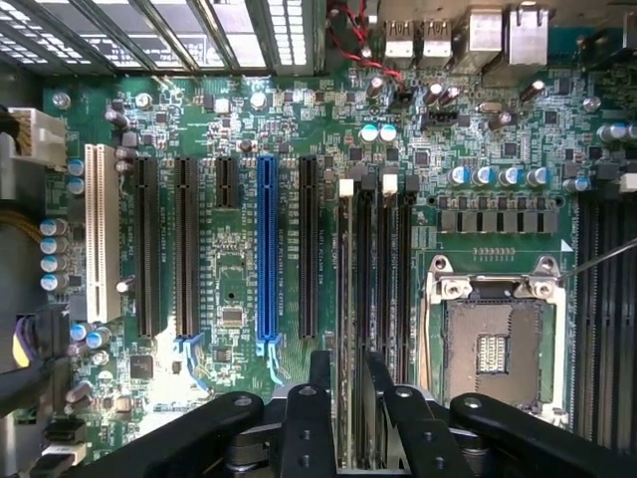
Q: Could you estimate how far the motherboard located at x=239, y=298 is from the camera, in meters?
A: 0.202 m
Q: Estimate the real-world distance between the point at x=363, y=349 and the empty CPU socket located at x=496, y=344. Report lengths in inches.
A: 2.7 in
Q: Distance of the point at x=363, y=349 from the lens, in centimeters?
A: 20.0 cm
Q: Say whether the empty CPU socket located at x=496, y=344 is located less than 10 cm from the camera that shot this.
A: no
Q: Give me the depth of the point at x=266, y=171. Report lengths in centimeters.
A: 19.2 cm
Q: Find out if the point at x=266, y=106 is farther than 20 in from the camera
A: no
